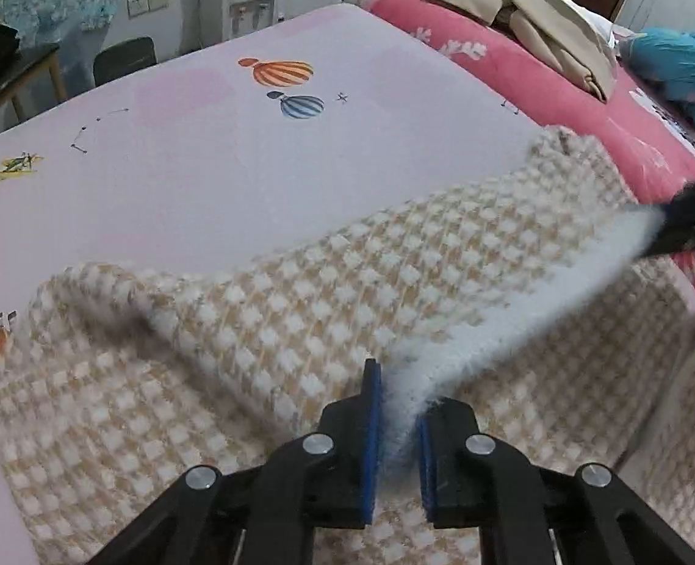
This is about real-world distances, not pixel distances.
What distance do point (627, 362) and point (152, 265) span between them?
281 mm

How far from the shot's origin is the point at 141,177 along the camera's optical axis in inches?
9.60

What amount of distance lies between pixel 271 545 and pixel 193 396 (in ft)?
0.330

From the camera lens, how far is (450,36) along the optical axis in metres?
0.389

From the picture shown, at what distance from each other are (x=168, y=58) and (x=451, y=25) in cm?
140.1

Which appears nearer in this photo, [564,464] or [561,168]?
[564,464]

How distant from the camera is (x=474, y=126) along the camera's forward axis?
303 millimetres

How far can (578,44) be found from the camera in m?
0.370

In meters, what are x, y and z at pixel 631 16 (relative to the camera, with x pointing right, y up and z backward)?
(1.672, 1.668, -1.347)

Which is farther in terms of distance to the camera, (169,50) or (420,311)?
(169,50)

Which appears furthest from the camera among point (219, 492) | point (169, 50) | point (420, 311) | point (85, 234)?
point (169, 50)

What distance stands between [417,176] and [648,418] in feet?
0.746

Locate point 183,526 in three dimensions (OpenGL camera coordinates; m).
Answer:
(-0.033, -0.046, -0.055)

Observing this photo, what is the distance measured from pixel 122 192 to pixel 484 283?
0.249m

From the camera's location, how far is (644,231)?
133 mm

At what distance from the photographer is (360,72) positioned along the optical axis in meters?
0.345

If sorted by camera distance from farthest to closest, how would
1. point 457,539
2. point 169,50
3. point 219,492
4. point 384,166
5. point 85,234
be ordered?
point 169,50, point 384,166, point 85,234, point 457,539, point 219,492

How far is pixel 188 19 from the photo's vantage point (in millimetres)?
1192

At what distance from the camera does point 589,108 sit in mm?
324

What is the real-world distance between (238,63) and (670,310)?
46.0 cm

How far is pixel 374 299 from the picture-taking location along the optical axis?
0.539 feet

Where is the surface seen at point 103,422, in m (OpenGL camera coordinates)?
(-0.101, -0.056, -0.121)
